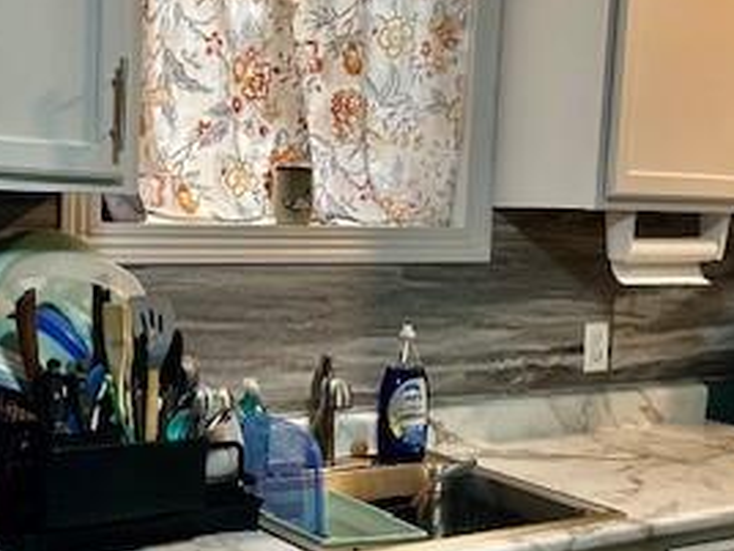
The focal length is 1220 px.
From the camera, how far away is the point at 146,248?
2.18 metres

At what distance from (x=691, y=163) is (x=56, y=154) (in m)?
1.38

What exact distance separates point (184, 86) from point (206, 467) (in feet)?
2.65

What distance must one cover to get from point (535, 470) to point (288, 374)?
1.70 ft

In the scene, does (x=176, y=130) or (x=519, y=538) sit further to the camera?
(x=176, y=130)

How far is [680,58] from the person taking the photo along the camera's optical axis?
98.4 inches

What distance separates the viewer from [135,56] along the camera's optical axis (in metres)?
1.80

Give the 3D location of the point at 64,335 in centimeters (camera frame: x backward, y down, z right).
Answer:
(-185, 9, -46)

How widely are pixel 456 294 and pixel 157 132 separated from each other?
77 cm

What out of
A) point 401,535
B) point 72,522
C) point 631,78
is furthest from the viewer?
point 631,78

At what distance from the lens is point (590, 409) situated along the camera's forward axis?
284 cm

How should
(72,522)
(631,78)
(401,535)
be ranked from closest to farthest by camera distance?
(72,522), (401,535), (631,78)

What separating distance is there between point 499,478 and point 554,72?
0.83m

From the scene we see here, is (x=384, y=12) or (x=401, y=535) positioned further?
(x=384, y=12)

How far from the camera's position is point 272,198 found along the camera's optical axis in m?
2.43

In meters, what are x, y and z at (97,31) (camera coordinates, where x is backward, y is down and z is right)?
(-1.76, -0.35, -0.39)

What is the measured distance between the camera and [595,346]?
2886 mm

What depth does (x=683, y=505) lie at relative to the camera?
2.19 metres

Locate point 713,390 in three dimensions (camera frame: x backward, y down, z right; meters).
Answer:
(-3.08, 0.28, 0.85)

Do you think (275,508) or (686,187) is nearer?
(275,508)

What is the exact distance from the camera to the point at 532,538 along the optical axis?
6.34 feet

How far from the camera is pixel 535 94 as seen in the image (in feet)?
8.45

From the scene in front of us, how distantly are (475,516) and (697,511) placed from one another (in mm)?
428
